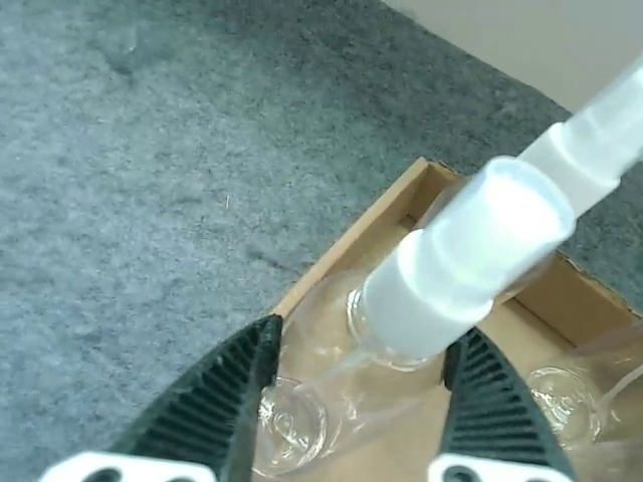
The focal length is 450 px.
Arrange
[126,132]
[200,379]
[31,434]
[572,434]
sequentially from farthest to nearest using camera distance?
1. [126,132]
2. [572,434]
3. [31,434]
4. [200,379]

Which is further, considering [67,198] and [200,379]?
[67,198]

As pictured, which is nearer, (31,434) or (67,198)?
(31,434)

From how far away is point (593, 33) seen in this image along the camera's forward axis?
275 mm

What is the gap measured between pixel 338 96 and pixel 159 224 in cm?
13.4

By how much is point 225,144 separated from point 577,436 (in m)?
0.22

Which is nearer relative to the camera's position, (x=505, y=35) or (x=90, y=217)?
(x=90, y=217)

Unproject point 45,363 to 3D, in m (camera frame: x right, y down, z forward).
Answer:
(-0.110, 0.047, 0.174)

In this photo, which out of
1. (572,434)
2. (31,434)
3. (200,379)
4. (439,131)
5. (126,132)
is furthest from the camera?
(439,131)

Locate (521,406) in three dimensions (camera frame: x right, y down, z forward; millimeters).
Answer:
(38, 33, 91)

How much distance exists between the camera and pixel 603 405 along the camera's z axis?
0.21 meters

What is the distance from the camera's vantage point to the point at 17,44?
24.4 centimetres

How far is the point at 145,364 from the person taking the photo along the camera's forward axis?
0.18 m

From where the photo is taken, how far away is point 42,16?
0.26m

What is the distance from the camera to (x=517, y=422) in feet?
0.28

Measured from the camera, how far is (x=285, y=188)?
0.779 ft

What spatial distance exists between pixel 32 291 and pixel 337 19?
248mm

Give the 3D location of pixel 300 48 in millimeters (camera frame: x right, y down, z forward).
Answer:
(-20, -124, 291)

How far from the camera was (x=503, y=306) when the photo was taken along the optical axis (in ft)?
0.75

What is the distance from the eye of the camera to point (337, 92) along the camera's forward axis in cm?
27.9

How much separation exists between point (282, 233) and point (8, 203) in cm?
12.2

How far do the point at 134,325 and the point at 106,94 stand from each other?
0.426ft

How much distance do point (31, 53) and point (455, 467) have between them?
0.28 m
